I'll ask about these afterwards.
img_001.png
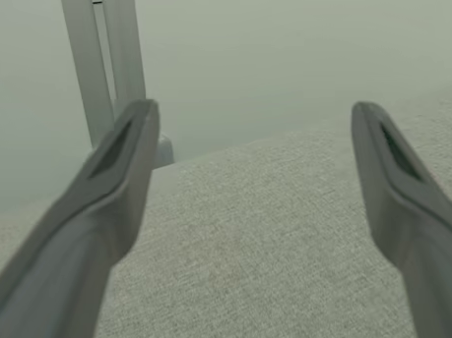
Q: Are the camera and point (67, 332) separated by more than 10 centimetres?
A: Nope
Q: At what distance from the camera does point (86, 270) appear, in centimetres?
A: 7 centimetres
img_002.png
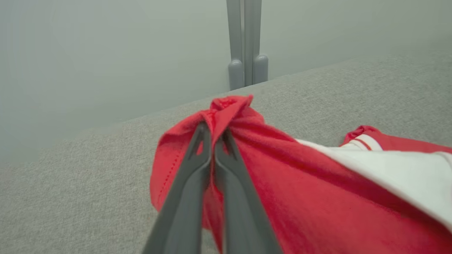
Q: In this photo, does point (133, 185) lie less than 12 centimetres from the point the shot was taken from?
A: Nope
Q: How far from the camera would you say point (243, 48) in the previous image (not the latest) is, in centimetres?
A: 63 centimetres
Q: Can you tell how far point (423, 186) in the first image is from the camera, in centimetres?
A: 8 centimetres
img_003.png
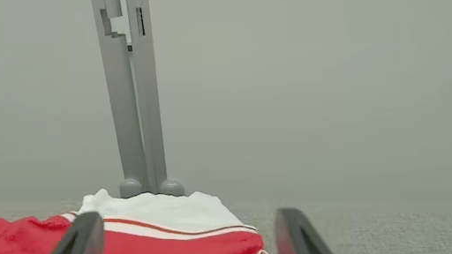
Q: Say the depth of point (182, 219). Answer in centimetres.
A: 34 centimetres
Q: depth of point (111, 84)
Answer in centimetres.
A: 64 centimetres
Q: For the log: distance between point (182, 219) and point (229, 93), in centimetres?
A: 31 centimetres
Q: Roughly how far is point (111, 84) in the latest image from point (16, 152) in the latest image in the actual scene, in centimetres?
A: 22 centimetres
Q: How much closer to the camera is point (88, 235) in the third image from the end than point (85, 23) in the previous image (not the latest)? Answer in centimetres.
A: 31 centimetres
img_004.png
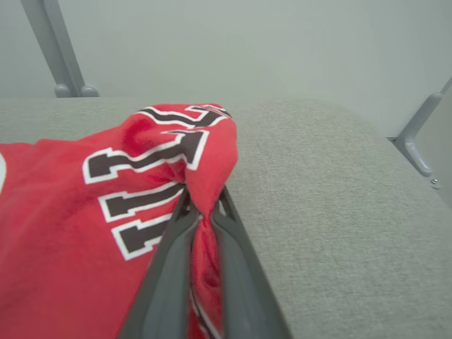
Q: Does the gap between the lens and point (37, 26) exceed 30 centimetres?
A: Yep
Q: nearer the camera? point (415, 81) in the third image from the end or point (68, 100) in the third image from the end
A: Point (415, 81) in the third image from the end
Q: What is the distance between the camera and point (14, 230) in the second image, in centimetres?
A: 17 centimetres
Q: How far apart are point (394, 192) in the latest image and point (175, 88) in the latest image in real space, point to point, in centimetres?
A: 49 centimetres
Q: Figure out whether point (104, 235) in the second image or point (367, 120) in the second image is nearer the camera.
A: Point (104, 235) in the second image
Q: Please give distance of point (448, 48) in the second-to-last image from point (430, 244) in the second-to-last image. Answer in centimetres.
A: 34 centimetres
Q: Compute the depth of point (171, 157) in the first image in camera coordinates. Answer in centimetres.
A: 67 centimetres
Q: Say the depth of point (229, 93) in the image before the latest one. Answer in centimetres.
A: 63 centimetres
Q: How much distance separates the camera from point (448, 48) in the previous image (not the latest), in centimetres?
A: 58 centimetres
